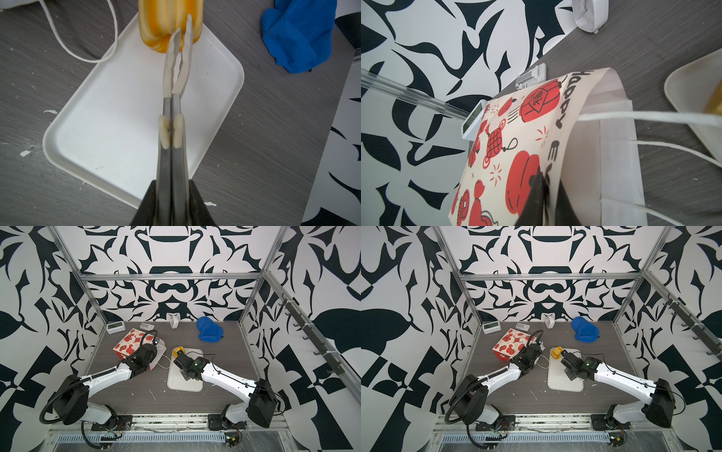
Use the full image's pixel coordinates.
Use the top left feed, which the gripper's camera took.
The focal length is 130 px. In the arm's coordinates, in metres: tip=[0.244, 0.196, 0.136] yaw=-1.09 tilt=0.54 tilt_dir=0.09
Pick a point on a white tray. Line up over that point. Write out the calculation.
White tray: pixel (117, 117)
Going straight down, the gripper lands at: (170, 186)
Offset right in the picture ≈ -0.059 m
Offset up in the picture ≈ 0.049 m
Picture right, in the arm's axes = (cos(yaw), sin(yaw)) = (cos(-1.09), sin(-1.09)) = (0.462, -0.887)
Picture up, in the arm's axes = (-sin(yaw), cos(yaw)) = (0.887, 0.462)
Move = offset right * picture right + offset up * picture up = -0.059 * (0.462, -0.887) + 0.049 * (0.887, 0.462) = (0.016, 0.075) m
Goal = tip + move = (0.244, 0.196) + (0.016, 0.075) = (0.260, 0.271) m
Length of the move = sqrt(0.016^2 + 0.075^2) = 0.077 m
Already lined up (within 0.02 m)? 0.077 >= 0.02, so no
